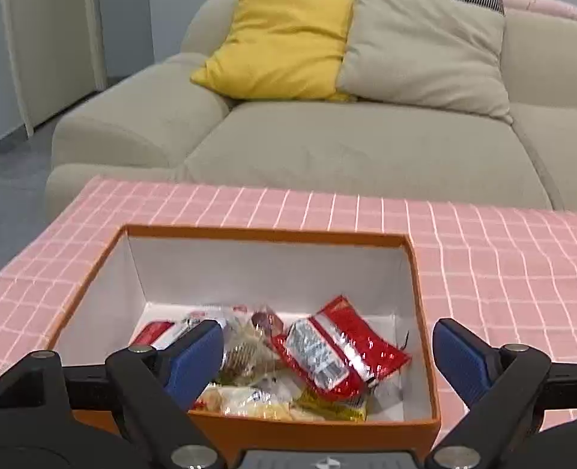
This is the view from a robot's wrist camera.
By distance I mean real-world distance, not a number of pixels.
Could you work out the distance between the spot at pixel 553,398 and the spot at pixel 281,65?
=> Best guess: 108.9 centimeters.
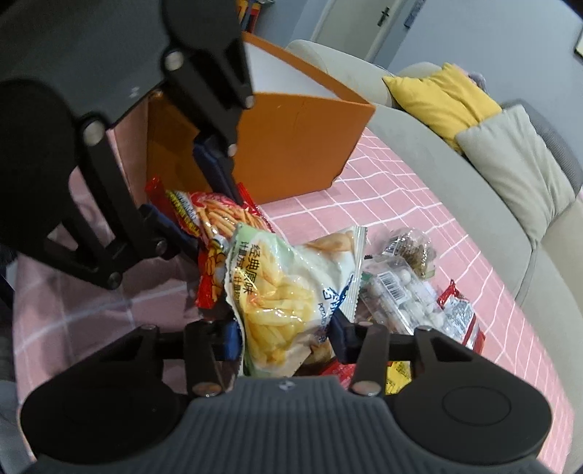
Could you work out the distance between the spot at pixel 242,84 and the spot at pixel 130,39?
=> Best guess: 8.1 centimeters.
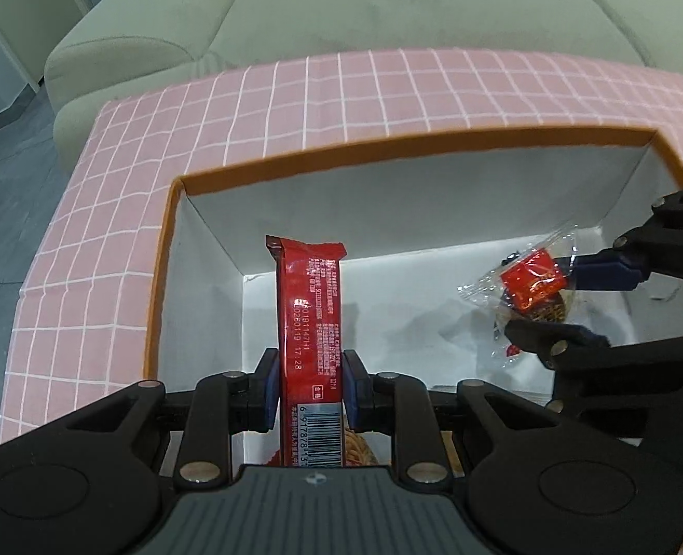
Could you work out the distance between the spot at pixel 598,234 and the spot at pixel 531,206?
=> Best guess: 8.5 centimeters.
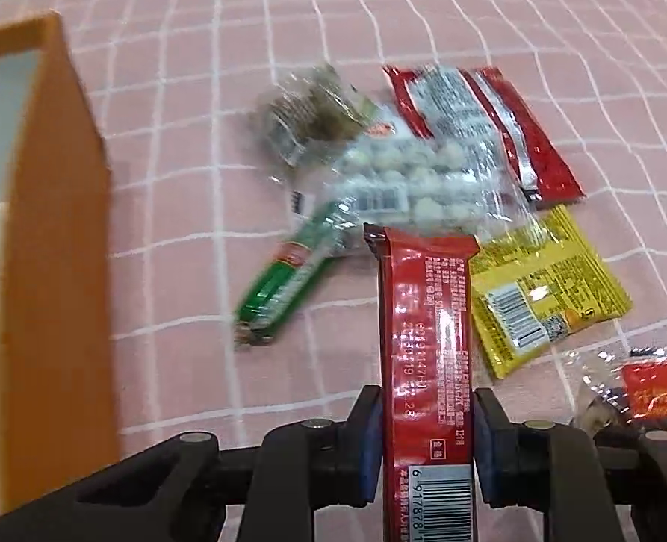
Could you work out the distance between the spot at pixel 203,499 and the spot at pixel 366,469?
=> Best guess: 3.2 centimeters.
